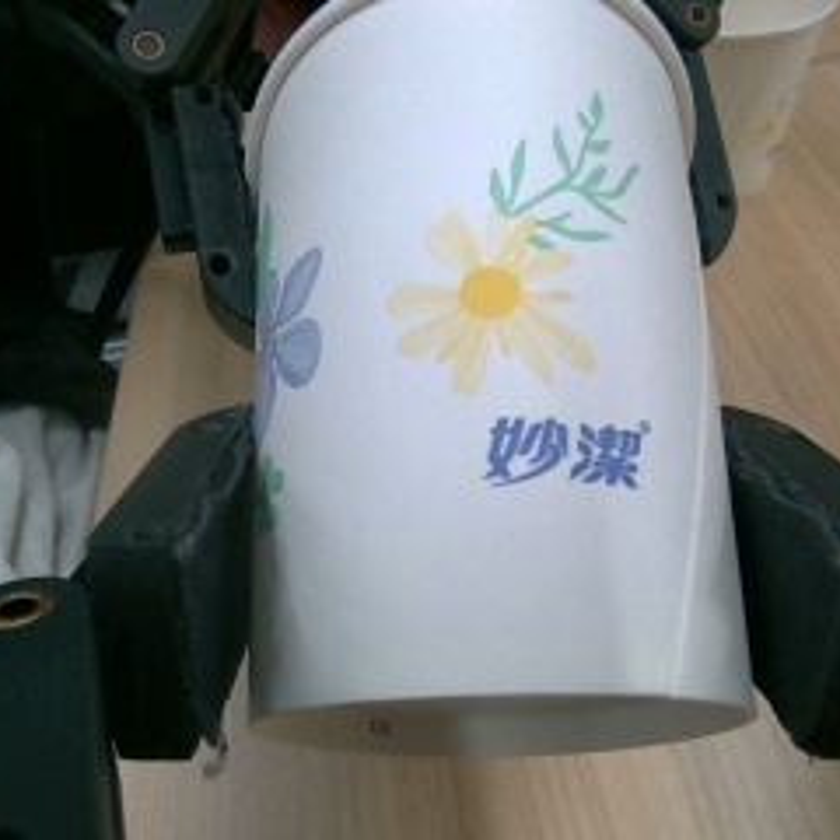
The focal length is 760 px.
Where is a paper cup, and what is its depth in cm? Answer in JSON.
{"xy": [488, 376], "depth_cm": 7.4}
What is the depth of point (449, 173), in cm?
8.1
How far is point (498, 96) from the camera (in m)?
0.08
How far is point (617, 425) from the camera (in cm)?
7.5
